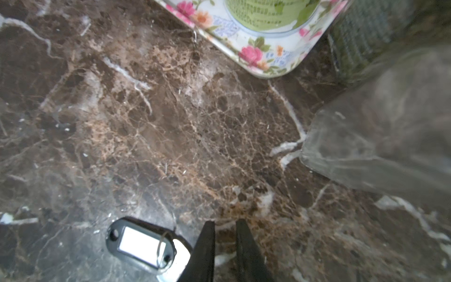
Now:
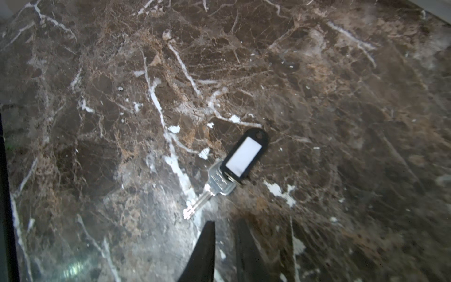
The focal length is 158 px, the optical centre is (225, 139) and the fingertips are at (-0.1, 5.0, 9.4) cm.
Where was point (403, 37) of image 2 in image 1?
[176, 68]
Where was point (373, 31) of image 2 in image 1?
[149, 65]
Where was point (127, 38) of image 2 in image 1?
out of view
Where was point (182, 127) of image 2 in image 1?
out of view
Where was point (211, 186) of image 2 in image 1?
out of view
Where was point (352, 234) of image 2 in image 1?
out of view
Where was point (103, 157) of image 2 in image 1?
out of view
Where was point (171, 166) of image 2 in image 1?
out of view
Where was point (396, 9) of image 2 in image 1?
[171, 31]
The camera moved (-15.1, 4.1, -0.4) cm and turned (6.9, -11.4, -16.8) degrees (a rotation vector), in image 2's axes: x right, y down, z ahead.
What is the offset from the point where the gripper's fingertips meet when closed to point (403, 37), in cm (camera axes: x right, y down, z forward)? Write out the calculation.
Match in image 1: (176, 68)
Lens distortion: small
Without the rotation = (176, 68) rotated by (-6.9, 11.4, 16.8) degrees = (228, 85)
Parallax in x = 228 - 403 = -175 px
Pixels from centre = 228 - 225 = 3 px
Depth = (focal length * move right - pixels from centre * move ahead) / parallax = (158 * (-15.1) - 3 * (-0.4)) / (-175) = (-2385.8 - (-1.2)) / (-175) = -2384.6 / (-175) = 13.6 cm
Right of the camera: about 15.4 cm
Down from the camera: about -8.2 cm
From the fingertips = (right, down, depth) - fingertips = (15.4, -8.2, 13.6) - (-0.1, 5.0, 9.4) = (15.5, -13.2, 4.2) cm
Between the fingers? no
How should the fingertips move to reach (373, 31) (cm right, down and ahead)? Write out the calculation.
Match in image 1: (149, 65)
Lens distortion: small
Without the rotation = (149, 65) rotated by (-6.9, 11.4, 16.8) degrees = (206, 78)
Parallax in x = 206 - 373 = -167 px
Pixels from centre = 206 - 225 = -19 px
Depth = (focal length * move right - pixels from centre * move ahead) / parallax = (158 * (-15.1) - (-19) * (-0.4)) / (-167) = (-2385.8 - 7.6) / (-167) = -2393.4 / (-167) = 14.3 cm
Right of the camera: about 13.4 cm
Down from the camera: about -9.1 cm
From the fingertips = (right, down, depth) - fingertips = (13.4, -9.1, 14.3) - (-0.1, 5.0, 9.4) = (13.5, -14.1, 4.9) cm
Between the fingers? no
